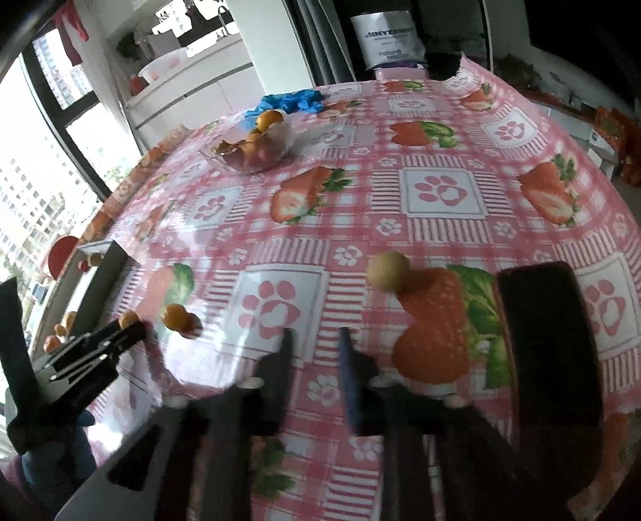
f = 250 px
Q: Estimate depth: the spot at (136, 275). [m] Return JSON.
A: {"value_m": 0.25}
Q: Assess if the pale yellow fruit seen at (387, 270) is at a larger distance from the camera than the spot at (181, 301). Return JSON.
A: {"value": false}
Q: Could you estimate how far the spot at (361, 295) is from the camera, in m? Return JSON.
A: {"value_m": 0.16}
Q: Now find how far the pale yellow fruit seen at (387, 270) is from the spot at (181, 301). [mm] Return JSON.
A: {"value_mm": 176}
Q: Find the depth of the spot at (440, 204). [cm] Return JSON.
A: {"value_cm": 18}
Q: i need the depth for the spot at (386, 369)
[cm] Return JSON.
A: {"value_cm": 13}
